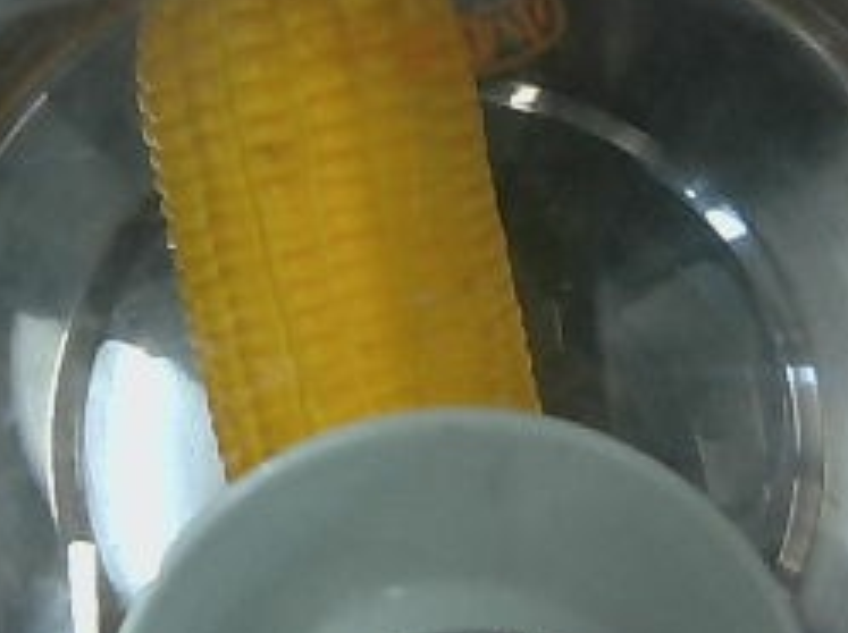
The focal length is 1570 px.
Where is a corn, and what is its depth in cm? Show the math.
Location: (308, 103)
Edges: (169, 223), (485, 154)
Size in pixels = sqrt((485 - 169)^2 + (223 - 154)^2) = 323 px
Actual size ≈ 4.7 cm
Distance from the camera = focal length * actual size / size in pixels = 1570 * 4.7 / 323 = 22.8 cm
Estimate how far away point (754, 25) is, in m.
0.24
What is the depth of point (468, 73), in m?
0.23
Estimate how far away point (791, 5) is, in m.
0.23
